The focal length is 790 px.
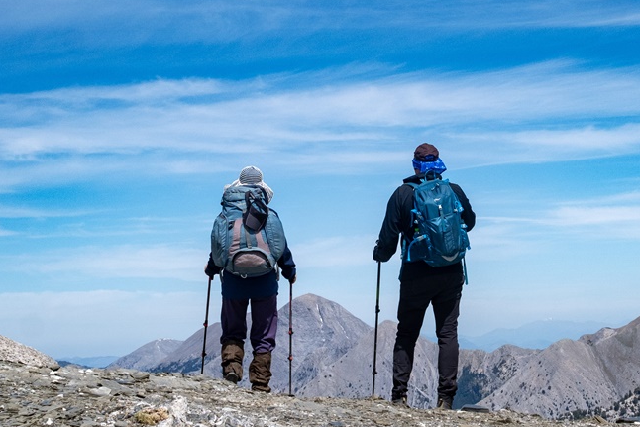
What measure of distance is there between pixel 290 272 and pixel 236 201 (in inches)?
68.1

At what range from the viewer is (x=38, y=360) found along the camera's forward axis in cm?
1520

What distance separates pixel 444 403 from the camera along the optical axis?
46.5ft

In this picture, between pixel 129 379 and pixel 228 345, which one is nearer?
pixel 129 379

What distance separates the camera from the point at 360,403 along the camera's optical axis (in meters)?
13.0

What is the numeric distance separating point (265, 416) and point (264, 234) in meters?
4.21

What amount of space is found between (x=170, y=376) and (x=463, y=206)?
231 inches

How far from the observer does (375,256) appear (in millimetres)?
14304

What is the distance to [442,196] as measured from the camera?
13739 mm

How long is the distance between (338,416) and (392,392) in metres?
2.92

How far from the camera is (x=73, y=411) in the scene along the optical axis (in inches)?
361

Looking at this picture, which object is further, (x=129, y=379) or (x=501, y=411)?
(x=501, y=411)

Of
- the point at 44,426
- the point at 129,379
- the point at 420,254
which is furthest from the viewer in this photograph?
the point at 420,254

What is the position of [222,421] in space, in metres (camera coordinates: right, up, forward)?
(-1.13, -2.41, 9.16)

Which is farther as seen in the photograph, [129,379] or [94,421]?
[129,379]

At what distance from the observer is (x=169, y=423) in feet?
29.5

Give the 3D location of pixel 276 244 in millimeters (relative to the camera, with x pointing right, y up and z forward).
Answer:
(-767, -549, 14098)

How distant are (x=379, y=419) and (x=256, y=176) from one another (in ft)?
17.3

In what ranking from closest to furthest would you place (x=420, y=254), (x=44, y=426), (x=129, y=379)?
(x=44, y=426), (x=129, y=379), (x=420, y=254)

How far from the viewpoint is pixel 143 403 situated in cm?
955

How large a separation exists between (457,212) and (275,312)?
3.79 metres

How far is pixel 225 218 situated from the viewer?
557 inches

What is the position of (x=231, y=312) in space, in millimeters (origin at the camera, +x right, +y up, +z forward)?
(-1607, -1799, 14372)
